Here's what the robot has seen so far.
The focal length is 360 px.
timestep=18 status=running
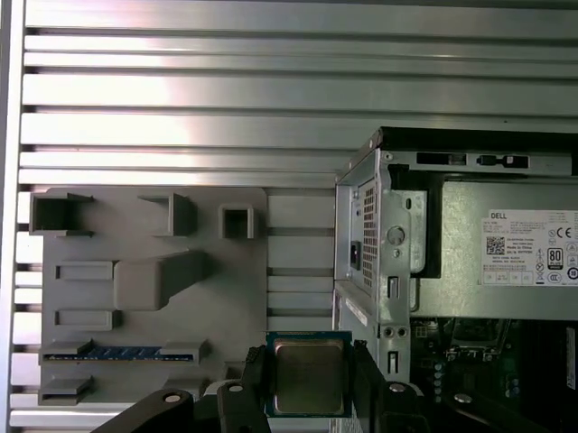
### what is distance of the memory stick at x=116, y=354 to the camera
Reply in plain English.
Estimated at 12.9 in.

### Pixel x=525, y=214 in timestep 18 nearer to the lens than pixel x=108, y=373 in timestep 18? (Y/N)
Y

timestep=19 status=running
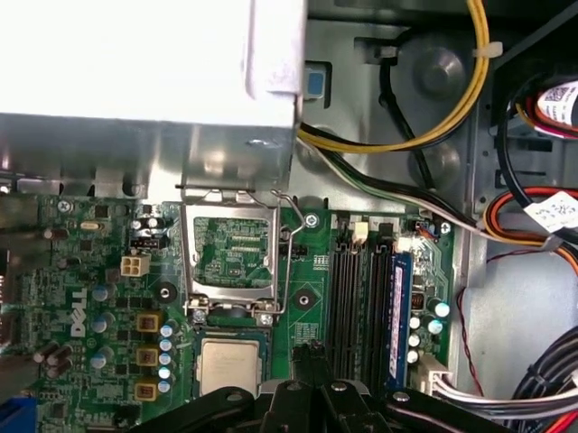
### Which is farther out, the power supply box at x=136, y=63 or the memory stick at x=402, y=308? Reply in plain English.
The more distant is the memory stick.

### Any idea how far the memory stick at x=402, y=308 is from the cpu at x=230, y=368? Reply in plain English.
It's about 3.7 in.

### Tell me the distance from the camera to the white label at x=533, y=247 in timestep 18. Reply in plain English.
Somewhere near 7.8 in.

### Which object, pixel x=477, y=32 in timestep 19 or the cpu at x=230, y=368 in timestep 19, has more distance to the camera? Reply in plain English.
The cpu at x=230, y=368 in timestep 19.

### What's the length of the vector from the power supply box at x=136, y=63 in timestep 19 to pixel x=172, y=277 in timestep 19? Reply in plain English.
It comes to 6.2 in.

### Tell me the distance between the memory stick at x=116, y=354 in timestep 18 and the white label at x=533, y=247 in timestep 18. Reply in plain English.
It comes to 13.4 in.

